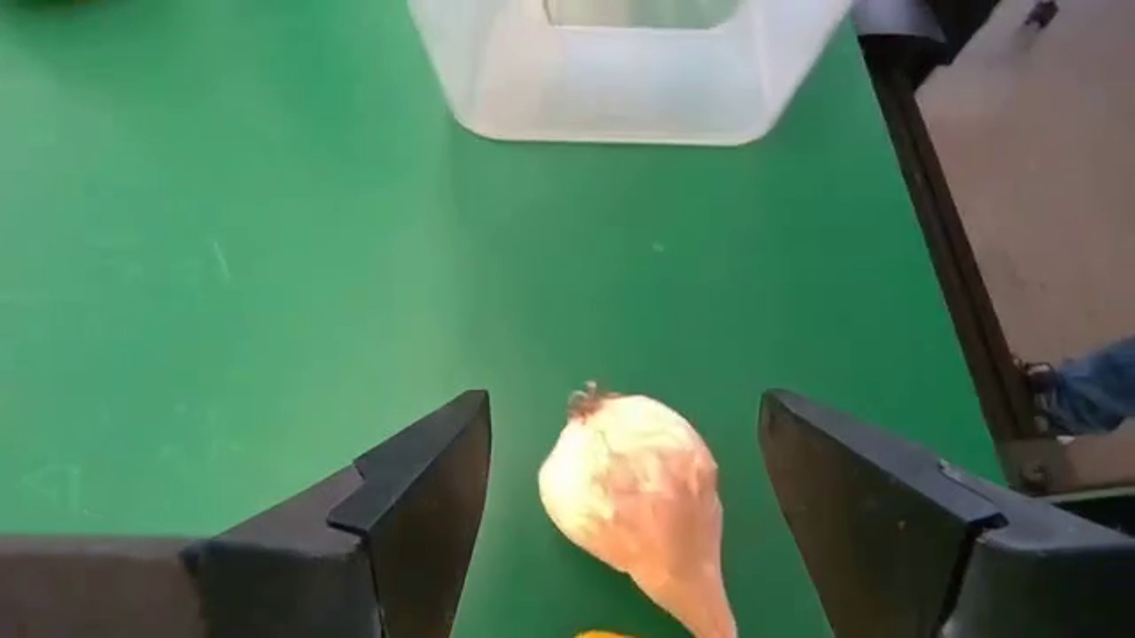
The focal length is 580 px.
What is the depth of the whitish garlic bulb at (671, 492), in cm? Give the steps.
Physical size ≈ 3.4 cm
Edges: (614, 568), (707, 447)
Apparent size = √((707 − 614)² + (568 − 447)²) = 153 px
Distance = focal length × physical size ÷ apparent size = 580 × 3.4 ÷ 153 = 12.9 cm
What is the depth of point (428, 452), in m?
0.078
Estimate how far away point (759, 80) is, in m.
0.180
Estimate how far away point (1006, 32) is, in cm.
139.9
